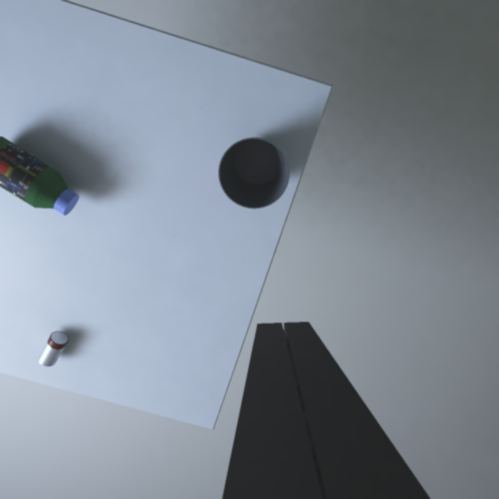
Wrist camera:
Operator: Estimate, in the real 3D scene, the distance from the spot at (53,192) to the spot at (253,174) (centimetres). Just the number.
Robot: 23.3
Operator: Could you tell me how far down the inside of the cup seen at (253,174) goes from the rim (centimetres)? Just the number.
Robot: 6.5
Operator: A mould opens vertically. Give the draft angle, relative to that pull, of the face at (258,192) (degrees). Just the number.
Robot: 8
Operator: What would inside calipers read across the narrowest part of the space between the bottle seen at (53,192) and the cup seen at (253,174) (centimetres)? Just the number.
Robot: 18.7
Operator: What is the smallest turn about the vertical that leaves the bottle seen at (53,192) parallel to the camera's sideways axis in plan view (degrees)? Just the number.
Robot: 35
